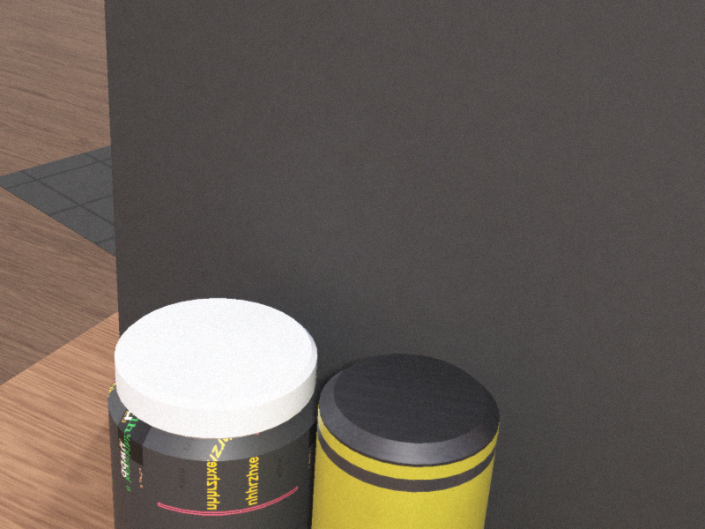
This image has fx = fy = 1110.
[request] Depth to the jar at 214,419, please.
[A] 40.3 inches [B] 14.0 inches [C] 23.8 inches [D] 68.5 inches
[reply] B
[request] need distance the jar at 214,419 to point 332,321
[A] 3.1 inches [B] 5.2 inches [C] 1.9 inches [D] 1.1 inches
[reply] A
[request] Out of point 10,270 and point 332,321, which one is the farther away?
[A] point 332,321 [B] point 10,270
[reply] B
